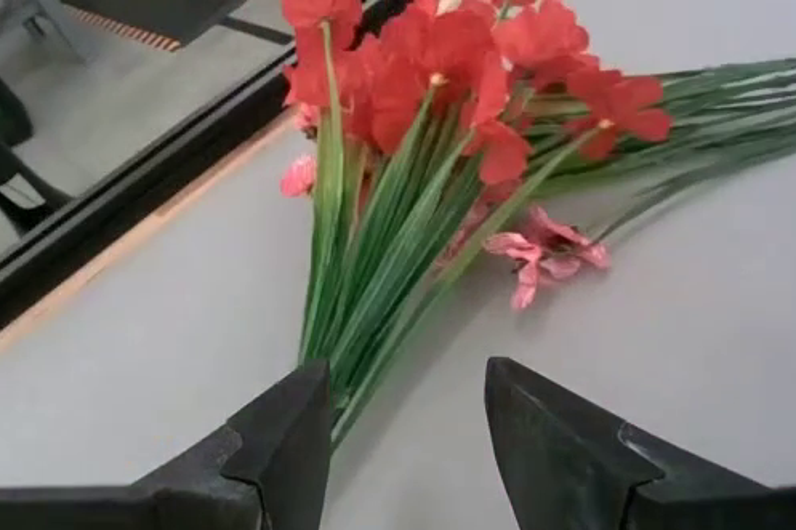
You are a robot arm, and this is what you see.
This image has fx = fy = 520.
**Question:** Hooking the pink blossom at [543, 258] and towing it leftward across the picture would take it which way, away from the centre or toward the centre?
A: toward the centre
B: away from the centre
**Answer:** A

**Question:** Stitching this image onto the left end of a panorama, would the pink blossom at [543, 258] sit nearer the stitch line than the far edge?
A: no
B: yes
**Answer:** B

